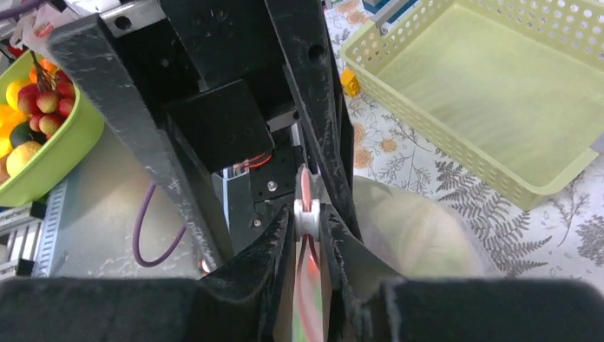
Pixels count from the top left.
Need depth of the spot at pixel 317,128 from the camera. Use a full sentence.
From the lens, the spot at pixel 317,128 is about 0.151 m away.
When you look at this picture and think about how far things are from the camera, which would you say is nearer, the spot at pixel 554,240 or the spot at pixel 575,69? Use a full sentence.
Out of the spot at pixel 554,240 and the spot at pixel 575,69, closest to the camera is the spot at pixel 554,240.
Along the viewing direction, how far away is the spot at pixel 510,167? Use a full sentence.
The range from the camera to the spot at pixel 510,167 is 0.420 m.
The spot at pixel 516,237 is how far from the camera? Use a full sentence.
The spot at pixel 516,237 appears at a camera distance of 0.391 m.
